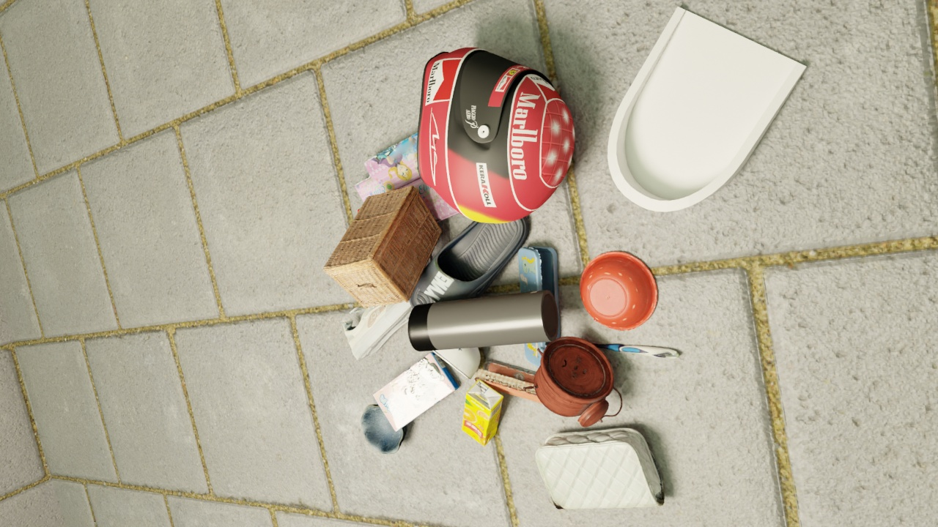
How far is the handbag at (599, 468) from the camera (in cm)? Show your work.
Edges: (540, 475), (656, 465)
Physical size: about 19.5 cm
Apparent size = sqrt((656 - 540)^2 + (475 - 465)^2) = 116 px
Focal length: about 670 px
Distance = focal length * physical size / apparent size = 670 * 19.5 / 116 = 112.6 cm
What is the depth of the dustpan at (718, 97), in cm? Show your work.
Edges: (744, 36), (642, 208)
Physical size: about 28.2 cm
Apparent size = sqrt((744 - 642)^2 + (208 - 36)^2) = 200 px
Distance = focal length * physical size / apparent size = 670 * 28.2 / 200 = 94.5 cm
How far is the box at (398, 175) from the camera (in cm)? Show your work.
Edges: (402, 140), (443, 220)
Physical size: about 16.5 cm
Apparent size = sqrt((443 - 402)^2 + (220 - 140)^2) = 90 px
Distance = focal length * physical size / apparent size = 670 * 16.5 / 90 = 122.8 cm
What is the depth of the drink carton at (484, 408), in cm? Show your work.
Edges: (486, 384), (477, 441)
Physical size: about 10.7 cm
Apparent size = sqrt((486 - 477)^2 + (441 - 384)^2) = 58 px
Distance = focal length * physical size / apparent size = 670 * 10.7 / 58 = 123.6 cm
